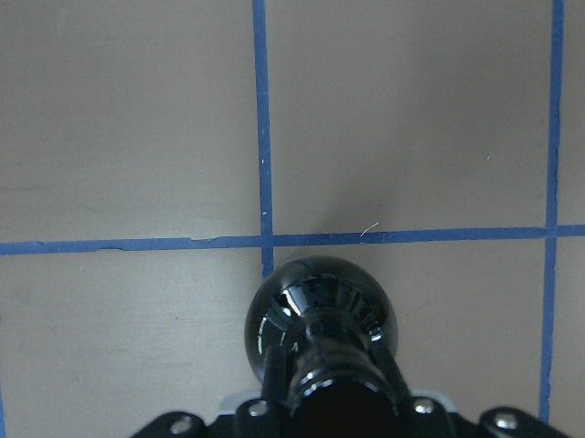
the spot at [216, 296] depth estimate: 36.3 cm.
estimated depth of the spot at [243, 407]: 11.5 cm.
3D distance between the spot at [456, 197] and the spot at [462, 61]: 11.2 cm.
